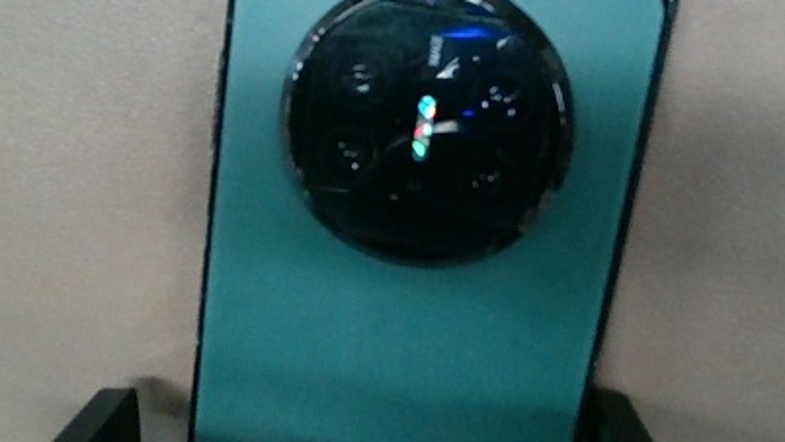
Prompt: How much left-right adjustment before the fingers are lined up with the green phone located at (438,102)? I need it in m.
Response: Right: 0.014 metres.

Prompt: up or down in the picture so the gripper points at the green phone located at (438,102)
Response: Up.

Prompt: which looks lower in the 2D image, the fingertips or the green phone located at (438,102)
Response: The fingertips.

